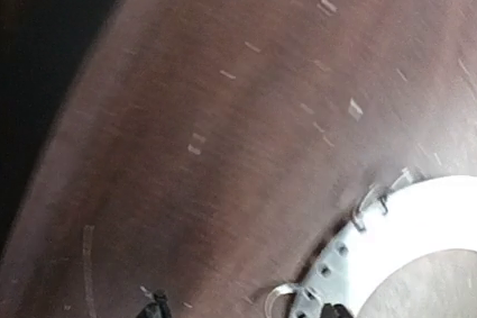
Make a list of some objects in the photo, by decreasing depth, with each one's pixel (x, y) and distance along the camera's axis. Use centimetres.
1. metal ring: [407, 176], 14.8 cm
2. metal ring: [375, 193], 14.8 cm

